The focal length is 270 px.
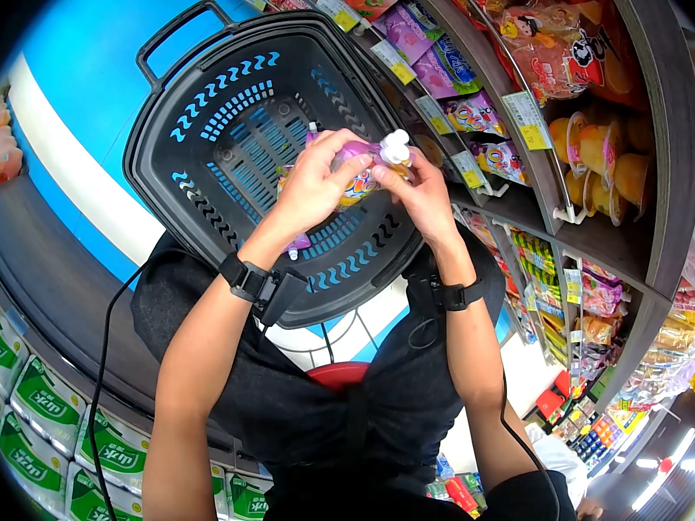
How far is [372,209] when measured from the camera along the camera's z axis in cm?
61.0

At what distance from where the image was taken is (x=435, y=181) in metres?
0.295

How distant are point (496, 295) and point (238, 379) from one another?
1.275 feet

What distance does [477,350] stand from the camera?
1.013ft

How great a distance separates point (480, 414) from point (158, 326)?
0.418 meters

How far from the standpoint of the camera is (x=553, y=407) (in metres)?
2.127

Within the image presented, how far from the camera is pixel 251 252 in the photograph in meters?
0.252

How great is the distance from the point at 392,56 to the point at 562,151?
0.291m

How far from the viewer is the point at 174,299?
260mm

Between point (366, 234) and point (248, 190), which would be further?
point (248, 190)

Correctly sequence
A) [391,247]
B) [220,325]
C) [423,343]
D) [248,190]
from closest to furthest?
[220,325]
[423,343]
[391,247]
[248,190]

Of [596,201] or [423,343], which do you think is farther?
[423,343]

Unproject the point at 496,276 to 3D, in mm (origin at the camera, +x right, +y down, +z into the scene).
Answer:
(234, 24, 373)

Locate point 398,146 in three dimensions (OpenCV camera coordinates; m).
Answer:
(0.049, -0.114, 0.245)

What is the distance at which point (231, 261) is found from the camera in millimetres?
245

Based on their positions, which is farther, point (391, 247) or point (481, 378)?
point (391, 247)

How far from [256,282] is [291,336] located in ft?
2.499

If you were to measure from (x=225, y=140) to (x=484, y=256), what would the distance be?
64.6cm

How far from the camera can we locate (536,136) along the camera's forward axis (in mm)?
244

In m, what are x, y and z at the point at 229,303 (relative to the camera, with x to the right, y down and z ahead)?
(-0.118, 0.041, 0.245)

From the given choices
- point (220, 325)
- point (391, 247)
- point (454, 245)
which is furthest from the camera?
point (391, 247)

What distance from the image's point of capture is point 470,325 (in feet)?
1.018

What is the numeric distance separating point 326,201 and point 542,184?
0.309 metres
